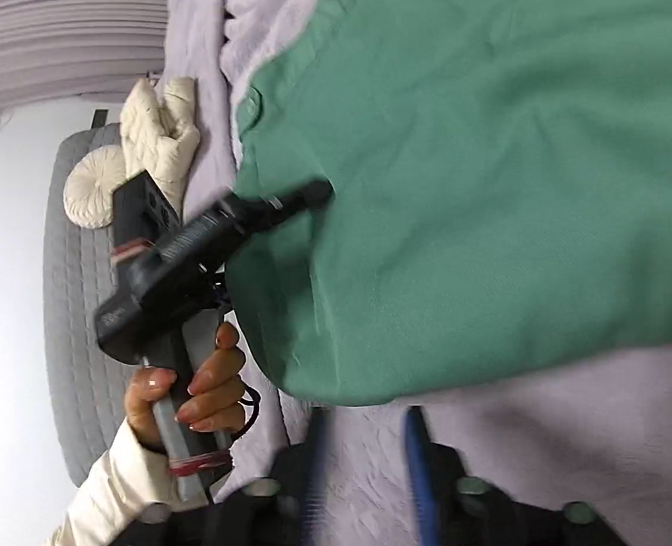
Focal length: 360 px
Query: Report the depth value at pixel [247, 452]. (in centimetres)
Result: 35.1 cm
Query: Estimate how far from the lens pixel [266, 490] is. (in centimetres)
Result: 7.4 cm
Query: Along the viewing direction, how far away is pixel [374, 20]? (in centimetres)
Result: 16.6 cm
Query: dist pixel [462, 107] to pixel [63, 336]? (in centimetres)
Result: 146.1 cm
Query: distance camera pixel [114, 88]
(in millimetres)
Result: 1536 mm
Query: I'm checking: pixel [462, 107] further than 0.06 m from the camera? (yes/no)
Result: yes
